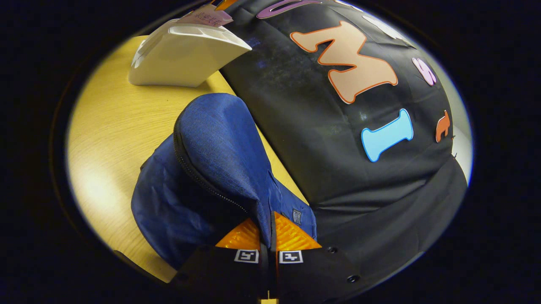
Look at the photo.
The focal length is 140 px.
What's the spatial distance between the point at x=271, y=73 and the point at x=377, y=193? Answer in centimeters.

78.0

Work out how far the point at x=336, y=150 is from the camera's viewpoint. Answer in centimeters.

48.3

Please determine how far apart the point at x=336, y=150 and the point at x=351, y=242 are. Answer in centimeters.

62.6

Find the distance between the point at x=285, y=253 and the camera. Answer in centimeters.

6.4

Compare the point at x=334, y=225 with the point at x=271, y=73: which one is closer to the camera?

point at x=271, y=73

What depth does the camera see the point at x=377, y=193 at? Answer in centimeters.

50.5

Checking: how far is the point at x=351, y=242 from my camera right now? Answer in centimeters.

52.1

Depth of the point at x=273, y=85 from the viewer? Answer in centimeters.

45.0

